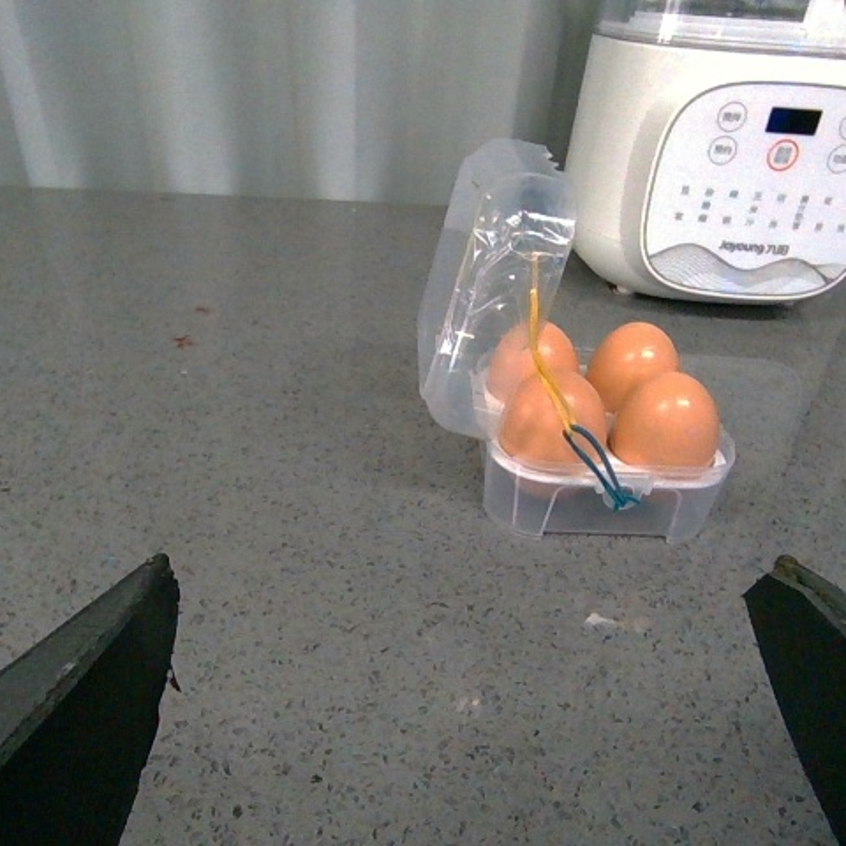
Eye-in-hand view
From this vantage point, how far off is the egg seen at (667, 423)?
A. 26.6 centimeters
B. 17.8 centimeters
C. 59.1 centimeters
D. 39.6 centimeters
A
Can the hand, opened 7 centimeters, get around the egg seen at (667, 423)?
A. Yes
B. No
A
